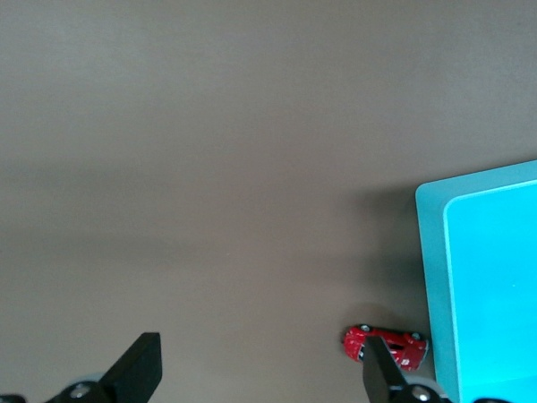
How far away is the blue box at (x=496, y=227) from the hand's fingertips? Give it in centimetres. about 36.7 centimetres
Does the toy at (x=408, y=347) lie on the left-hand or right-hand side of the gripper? right
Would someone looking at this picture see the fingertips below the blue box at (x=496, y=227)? yes
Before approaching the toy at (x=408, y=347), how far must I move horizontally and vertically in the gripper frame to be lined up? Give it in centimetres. 16.5 centimetres to the right, 13.6 centimetres down
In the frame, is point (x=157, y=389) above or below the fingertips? below
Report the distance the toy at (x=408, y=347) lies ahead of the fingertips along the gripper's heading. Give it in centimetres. about 25.6 centimetres
